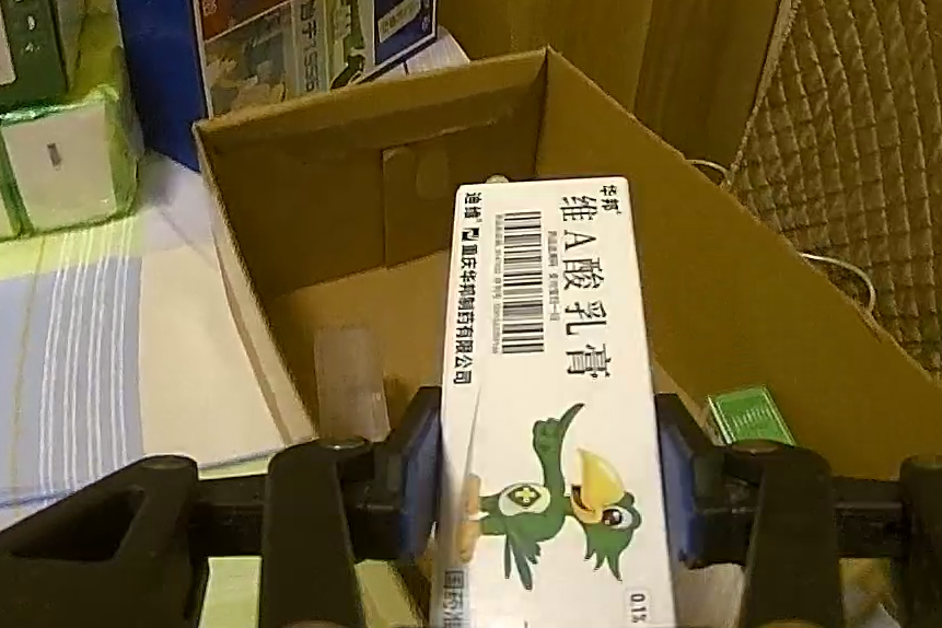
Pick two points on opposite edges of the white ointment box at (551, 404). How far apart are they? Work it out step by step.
Actual span ≈ 3.8 cm
Edge pixels: (441, 404), (655, 404)
Apparent span = 655 − 441 = 214 px
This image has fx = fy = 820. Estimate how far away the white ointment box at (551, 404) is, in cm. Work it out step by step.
Distance from the camera = focal length × actual span / apparent span = 820 × 3.8 / 214 = 14.6 cm
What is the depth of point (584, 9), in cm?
87.4
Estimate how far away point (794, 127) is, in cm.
91.2
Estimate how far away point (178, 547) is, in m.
0.075
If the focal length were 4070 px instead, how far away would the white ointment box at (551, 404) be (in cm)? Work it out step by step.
Distance from the camera = focal length × actual span / apparent span = 4070 × 3.8 / 214 = 72.3 cm
